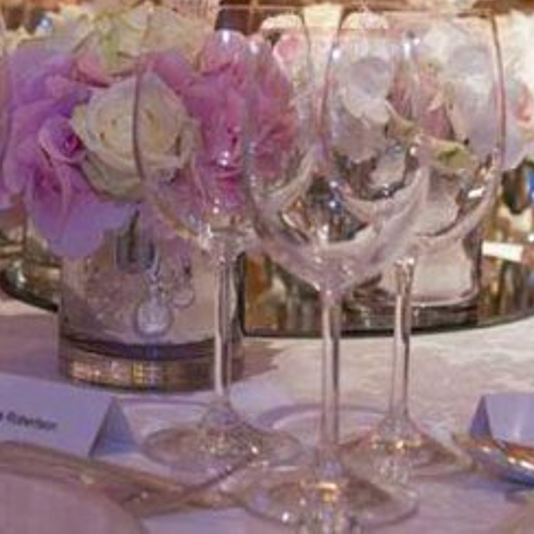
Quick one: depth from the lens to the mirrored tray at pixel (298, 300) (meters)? 1.423 meters
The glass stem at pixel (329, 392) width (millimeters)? 7 millimeters
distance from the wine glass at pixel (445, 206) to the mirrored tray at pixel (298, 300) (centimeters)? 33.1 centimeters
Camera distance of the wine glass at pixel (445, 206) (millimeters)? 1107 millimeters
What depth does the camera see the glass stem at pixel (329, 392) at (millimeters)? 1055 millimeters
